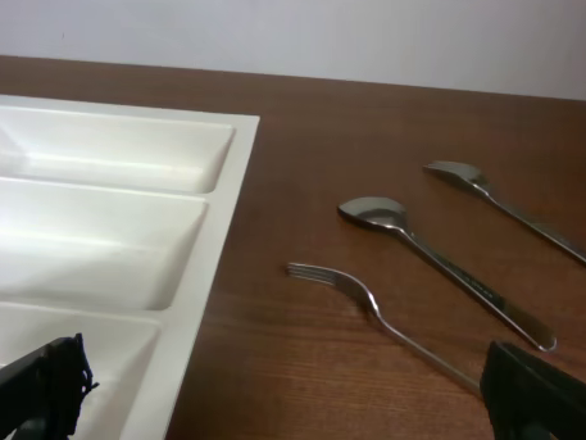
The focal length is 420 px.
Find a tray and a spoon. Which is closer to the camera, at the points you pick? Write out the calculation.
Tray: pixel (55, 207), depth ≈ 31.0 cm
Spoon: pixel (375, 213), depth ≈ 35.2 cm
Compare the depths: 31.0 < 35.2
Answer: tray
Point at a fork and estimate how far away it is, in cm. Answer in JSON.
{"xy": [326, 275], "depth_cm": 31.1}
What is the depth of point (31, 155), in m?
0.399
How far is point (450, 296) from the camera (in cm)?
30.0
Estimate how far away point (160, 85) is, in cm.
55.4
